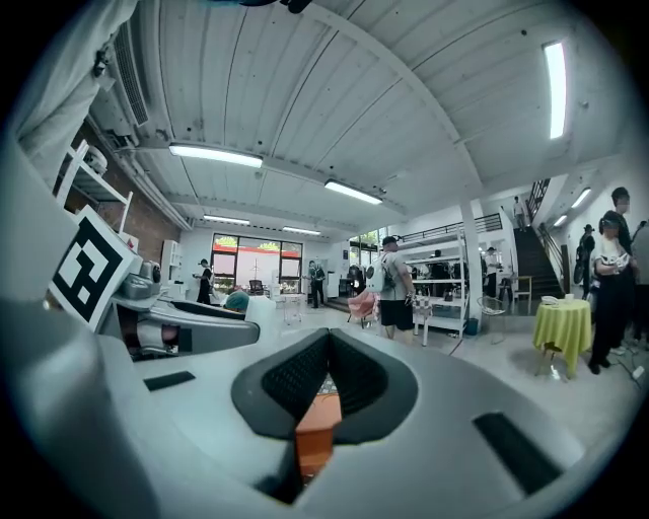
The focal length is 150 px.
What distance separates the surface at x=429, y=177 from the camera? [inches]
93.8
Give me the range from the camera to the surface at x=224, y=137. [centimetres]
155.0
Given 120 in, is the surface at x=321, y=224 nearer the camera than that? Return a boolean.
false
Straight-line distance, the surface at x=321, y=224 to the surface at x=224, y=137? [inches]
135.9
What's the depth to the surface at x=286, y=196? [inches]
131.3
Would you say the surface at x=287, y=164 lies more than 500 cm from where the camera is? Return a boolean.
false
